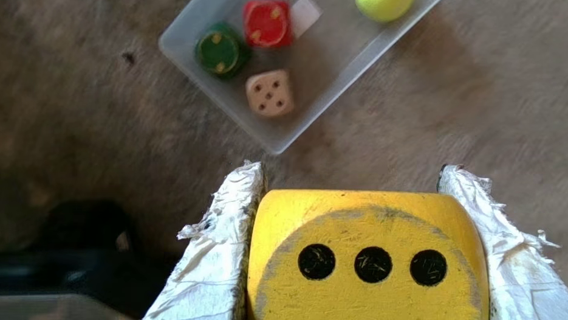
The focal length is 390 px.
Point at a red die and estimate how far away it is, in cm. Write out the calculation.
Pixel: (266, 13)
Endpoints: (244, 24), (290, 22)
Apparent size = √((290 − 244)² + (24 − 22)²) = 46 px
Physical size ≈ 5.1 cm
Depth = focal length × physical size / apparent size = 390 × 5.1 / 46 = 43.2 cm
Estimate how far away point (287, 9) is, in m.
0.438
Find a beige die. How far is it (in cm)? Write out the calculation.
Pixel: (269, 93)
Endpoints: (265, 73), (274, 116)
Apparent size = √((274 − 265)² + (116 − 73)²) = 44 px
Physical size ≈ 5.1 cm
Depth = focal length × physical size / apparent size = 390 × 5.1 / 44 = 45.2 cm
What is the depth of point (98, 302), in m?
0.339
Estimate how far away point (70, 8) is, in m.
0.482
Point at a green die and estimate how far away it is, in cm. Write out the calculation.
Pixel: (223, 53)
Endpoints: (204, 69), (239, 34)
Apparent size = √((239 − 204)² + (69 − 34)²) = 49 px
Physical size ≈ 5.6 cm
Depth = focal length × physical size / apparent size = 390 × 5.6 / 49 = 44.6 cm
